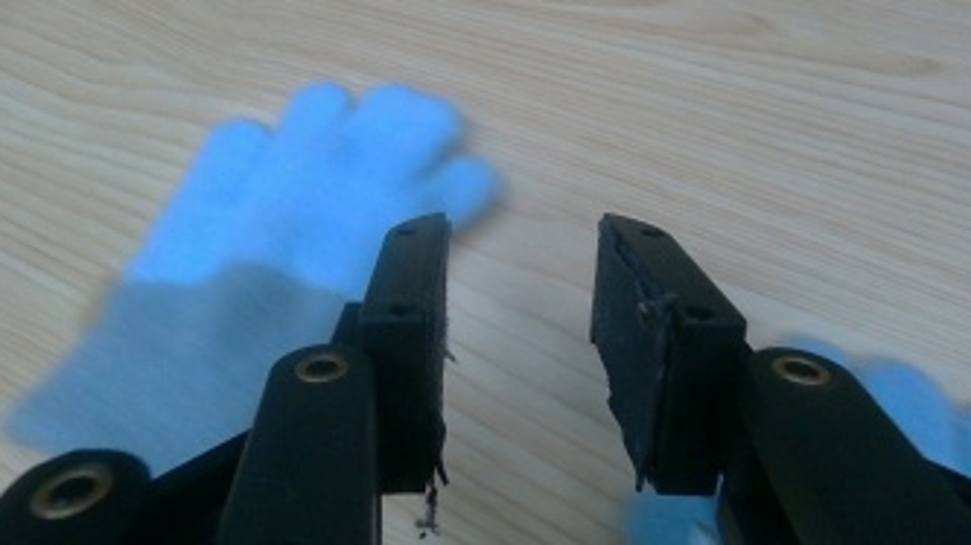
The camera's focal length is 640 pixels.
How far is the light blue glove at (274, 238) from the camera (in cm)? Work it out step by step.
Physical span ≈ 13.4 cm
Opposite edges: (41, 450), (432, 96)
Span in the image = √((432 − 41)² + (450 − 96)²) = 527 px
Distance from the camera = focal length × physical span / span in the image = 640 × 13.4 / 527 = 16.3 cm
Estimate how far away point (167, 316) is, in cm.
15.4
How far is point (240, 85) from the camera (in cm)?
21.1
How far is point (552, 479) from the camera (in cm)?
14.4
